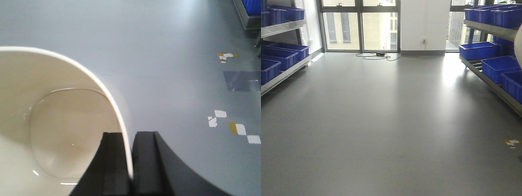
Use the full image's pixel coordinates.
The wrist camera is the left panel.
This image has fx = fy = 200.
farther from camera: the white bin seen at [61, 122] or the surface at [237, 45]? The surface at [237, 45]
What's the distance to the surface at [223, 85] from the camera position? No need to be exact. 135 centimetres
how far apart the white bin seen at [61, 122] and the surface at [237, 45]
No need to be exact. 171 centimetres
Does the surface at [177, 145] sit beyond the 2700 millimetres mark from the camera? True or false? False
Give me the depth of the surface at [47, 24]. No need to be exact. 174 centimetres
